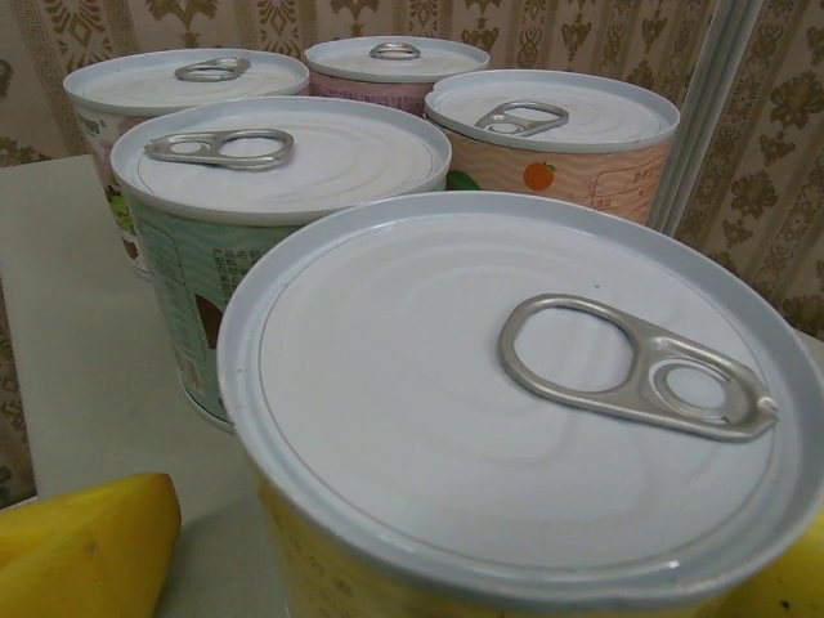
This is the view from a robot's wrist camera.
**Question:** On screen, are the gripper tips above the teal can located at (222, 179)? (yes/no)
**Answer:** No.

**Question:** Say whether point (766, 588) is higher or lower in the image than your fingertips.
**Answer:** Lower.

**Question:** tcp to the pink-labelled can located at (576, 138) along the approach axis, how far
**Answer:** 6.9 cm.

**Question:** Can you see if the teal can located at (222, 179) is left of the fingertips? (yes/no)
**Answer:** Yes.

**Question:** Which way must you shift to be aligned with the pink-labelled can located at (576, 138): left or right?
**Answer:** Right.

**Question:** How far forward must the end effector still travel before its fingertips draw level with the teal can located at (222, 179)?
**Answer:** 3.5 cm.

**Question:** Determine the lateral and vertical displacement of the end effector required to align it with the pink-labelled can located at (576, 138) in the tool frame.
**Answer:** Right by 4.0 cm, up by 5.5 cm.

